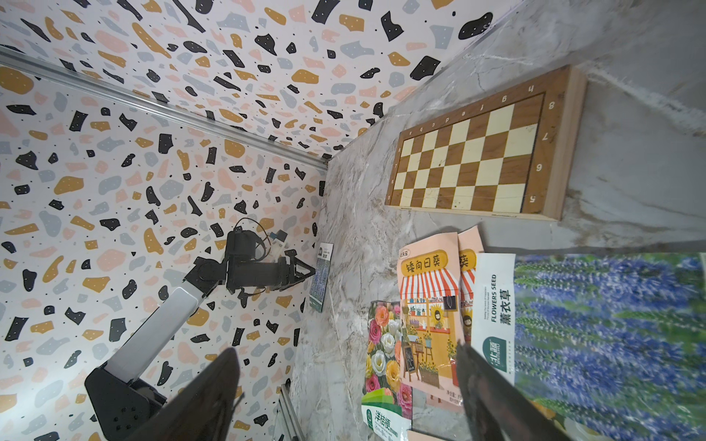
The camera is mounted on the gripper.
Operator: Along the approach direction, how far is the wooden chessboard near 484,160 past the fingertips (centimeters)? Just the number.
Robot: 20
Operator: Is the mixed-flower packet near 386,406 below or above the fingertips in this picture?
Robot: below
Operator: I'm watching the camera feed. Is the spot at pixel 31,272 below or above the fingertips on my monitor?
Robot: above
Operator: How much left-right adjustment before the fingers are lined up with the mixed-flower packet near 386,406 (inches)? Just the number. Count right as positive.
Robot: 2
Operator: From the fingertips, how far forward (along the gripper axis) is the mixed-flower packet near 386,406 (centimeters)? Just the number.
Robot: 14
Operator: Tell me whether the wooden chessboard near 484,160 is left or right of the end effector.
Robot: right
